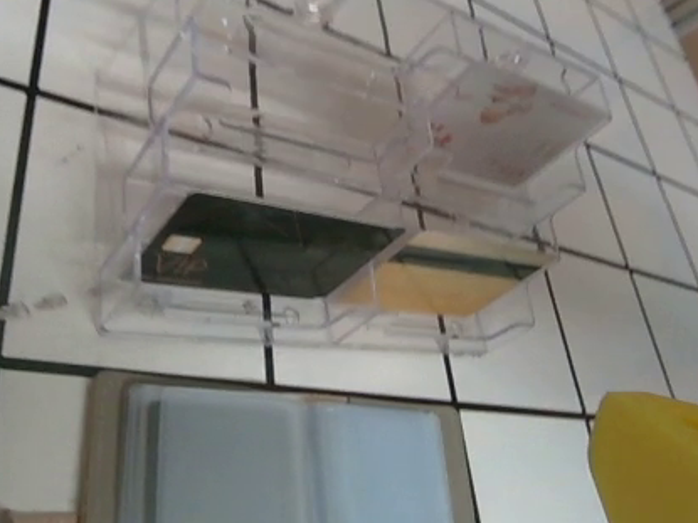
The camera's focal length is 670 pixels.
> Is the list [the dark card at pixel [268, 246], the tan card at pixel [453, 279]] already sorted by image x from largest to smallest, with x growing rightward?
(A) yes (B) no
(B)
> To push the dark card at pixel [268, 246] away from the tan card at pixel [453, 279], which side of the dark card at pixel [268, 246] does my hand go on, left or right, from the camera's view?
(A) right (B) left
(A)
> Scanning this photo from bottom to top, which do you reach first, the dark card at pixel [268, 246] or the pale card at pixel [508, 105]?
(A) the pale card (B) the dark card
(B)
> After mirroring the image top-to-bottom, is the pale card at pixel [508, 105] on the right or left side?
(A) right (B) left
(A)
